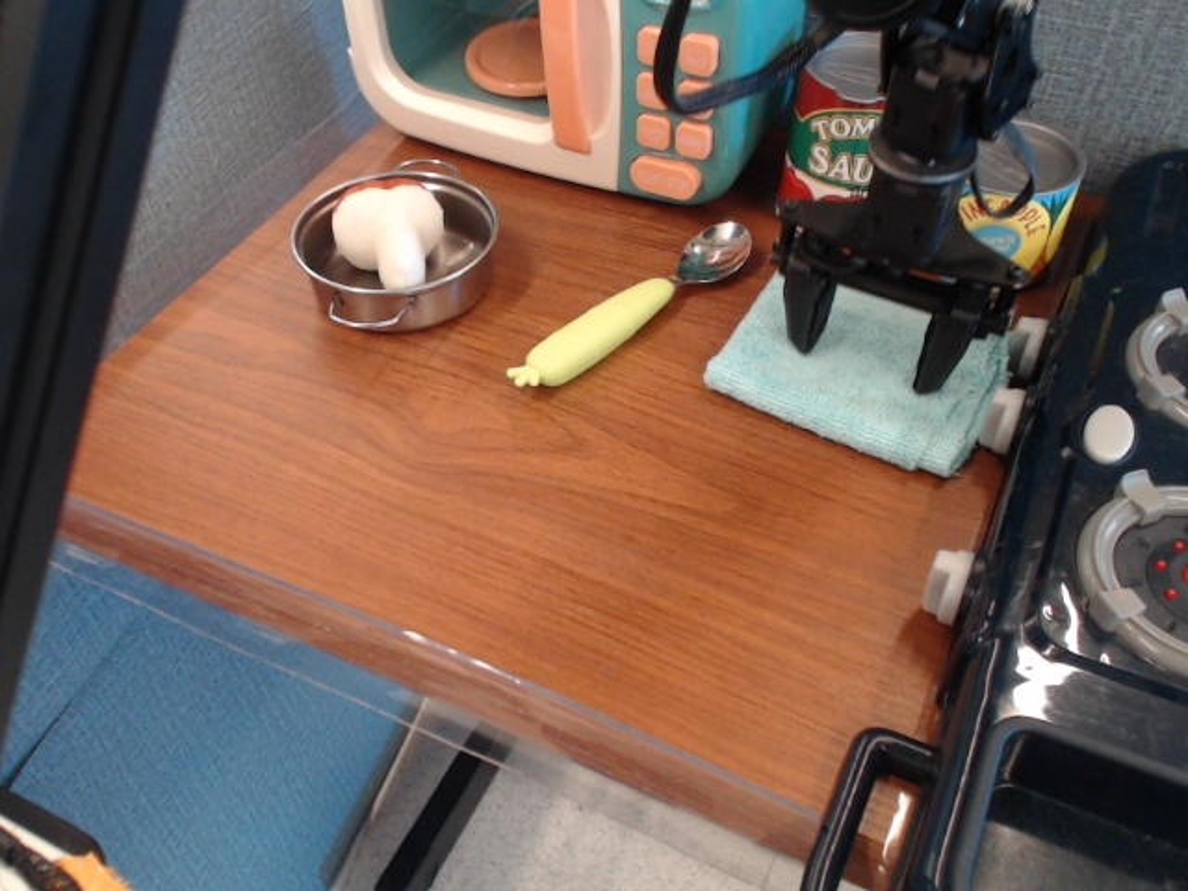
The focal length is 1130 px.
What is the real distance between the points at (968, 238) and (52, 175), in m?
0.38
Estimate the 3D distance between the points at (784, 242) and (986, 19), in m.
0.14
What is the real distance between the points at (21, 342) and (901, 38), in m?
0.34
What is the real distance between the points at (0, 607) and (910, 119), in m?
0.34
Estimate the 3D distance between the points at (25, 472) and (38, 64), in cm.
5.7
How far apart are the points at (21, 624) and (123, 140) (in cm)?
7.5
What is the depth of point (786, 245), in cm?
47.8
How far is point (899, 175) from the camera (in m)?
0.41
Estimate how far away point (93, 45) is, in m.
0.14
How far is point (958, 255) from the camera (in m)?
0.45
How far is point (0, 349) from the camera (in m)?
0.15
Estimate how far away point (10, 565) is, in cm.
16.4
